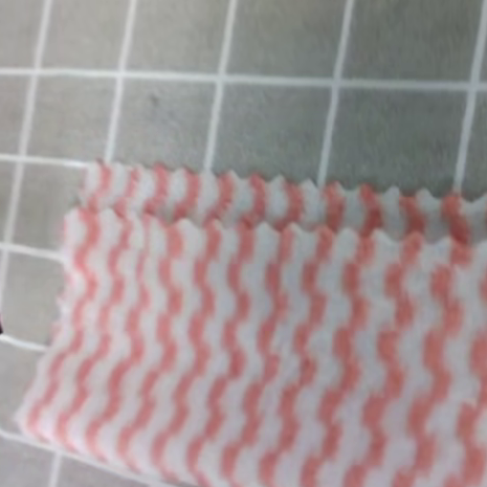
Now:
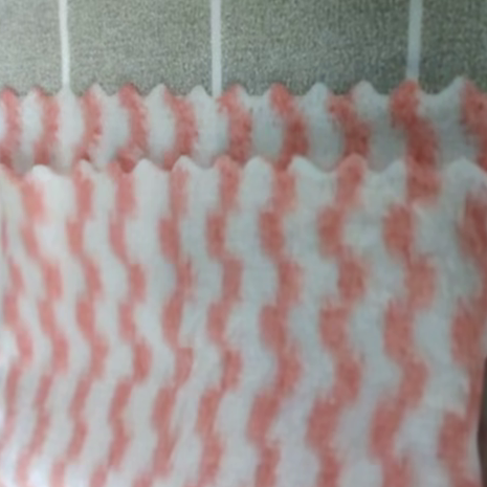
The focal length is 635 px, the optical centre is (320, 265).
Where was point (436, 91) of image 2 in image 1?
[472, 200]
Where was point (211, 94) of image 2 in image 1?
[316, 185]
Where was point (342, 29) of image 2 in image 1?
[413, 156]
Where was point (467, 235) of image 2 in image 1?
[486, 289]
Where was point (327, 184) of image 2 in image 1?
[396, 249]
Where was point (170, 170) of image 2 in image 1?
[281, 231]
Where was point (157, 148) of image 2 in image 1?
[272, 216]
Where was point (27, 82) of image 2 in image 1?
[177, 162]
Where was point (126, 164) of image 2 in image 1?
[248, 224]
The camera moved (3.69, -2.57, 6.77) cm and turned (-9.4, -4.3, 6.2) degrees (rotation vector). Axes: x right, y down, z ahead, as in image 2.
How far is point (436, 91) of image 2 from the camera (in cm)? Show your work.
In image 1: (472, 200)
Lens distortion: small
With the camera's turn undone = (472, 200) rotated by (9.4, 4.3, -6.2) degrees = (515, 70)
Disparity in x = 515 − 436 = 79 px
Pixels from centre = 515 − 320 = 195 px
Depth = (focal length × move right − pixels from centre × move ahead) / disparity = (635 × 3.69 − 195 × 6.77) / 79 = (2343.15 − 1320.15) / 79 = 1023 / 79 = 12.9 cm
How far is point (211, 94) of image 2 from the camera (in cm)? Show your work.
In image 1: (316, 185)
Lens distortion: small
With the camera's turn undone = (316, 185) rotated by (9.4, 4.3, -6.2) degrees = (350, 74)
Disparity in x = 350 − 211 = 139 px
Pixels from centre = 350 − 320 = 30 px
Depth = (focal length × move right − pixels from centre × move ahead) / disparity = (635 × 3.69 − 30 × 6.77) / 139 = (2343.15 − 203.1) / 139 = 2140.05 / 139 = 15.4 cm
